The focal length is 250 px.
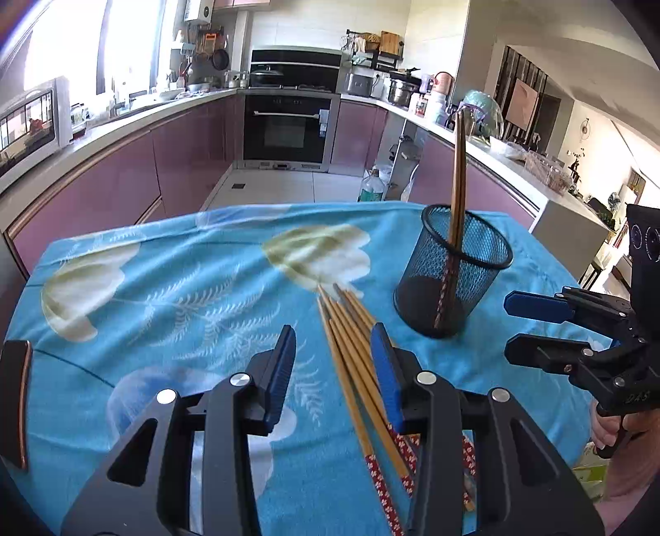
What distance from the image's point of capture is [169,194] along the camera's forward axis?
0.989m

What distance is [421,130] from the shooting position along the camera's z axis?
4.236 feet

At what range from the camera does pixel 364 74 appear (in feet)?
6.870

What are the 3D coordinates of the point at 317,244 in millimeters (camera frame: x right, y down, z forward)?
(-18, -26, 298)

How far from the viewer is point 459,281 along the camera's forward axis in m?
0.180

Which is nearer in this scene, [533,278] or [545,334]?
[545,334]

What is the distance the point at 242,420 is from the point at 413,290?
0.620ft

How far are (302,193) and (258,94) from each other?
3.288 feet

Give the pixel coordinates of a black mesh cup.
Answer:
[452, 270]

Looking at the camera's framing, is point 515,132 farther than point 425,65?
Yes

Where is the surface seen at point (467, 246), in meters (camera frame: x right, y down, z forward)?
(0.139, -0.021, 0.236)

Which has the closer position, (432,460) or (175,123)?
(432,460)

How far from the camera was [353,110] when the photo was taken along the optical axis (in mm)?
1928

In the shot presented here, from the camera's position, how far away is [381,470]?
12.9 centimetres

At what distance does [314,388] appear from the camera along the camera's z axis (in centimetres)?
17.4

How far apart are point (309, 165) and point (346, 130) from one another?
0.494m

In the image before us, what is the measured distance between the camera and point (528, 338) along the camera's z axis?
0.327ft

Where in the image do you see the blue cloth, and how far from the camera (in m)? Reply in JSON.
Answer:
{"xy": [186, 289], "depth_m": 0.216}

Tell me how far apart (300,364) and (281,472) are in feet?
0.286
